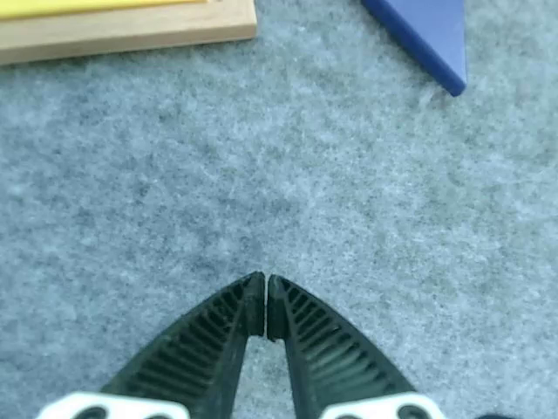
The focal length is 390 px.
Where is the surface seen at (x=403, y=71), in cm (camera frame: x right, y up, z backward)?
(4.2, 5.2, -14.8)

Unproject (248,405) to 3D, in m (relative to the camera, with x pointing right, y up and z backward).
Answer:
(-0.014, -0.063, -0.128)

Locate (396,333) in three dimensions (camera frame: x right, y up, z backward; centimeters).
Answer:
(3.7, -4.3, -13.7)

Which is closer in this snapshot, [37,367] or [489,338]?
[37,367]

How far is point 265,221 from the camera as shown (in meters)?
0.135

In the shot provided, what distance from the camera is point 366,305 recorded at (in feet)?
0.448

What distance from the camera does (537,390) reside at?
0.142 metres

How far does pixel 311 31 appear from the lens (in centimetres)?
14.4

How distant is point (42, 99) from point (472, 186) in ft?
0.499

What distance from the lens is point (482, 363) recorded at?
0.460 ft

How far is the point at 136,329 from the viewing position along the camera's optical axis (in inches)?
4.92

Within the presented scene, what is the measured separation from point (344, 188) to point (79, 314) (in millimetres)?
95

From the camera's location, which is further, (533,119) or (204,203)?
(533,119)

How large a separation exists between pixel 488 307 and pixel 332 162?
77mm

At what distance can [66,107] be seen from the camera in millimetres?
129

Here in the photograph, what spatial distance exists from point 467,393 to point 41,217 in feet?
0.506

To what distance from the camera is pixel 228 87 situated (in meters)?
0.138

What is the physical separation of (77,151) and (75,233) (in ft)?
0.087

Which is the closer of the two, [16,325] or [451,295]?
[16,325]

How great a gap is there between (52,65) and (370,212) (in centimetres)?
11.8

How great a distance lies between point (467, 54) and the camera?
0.501ft
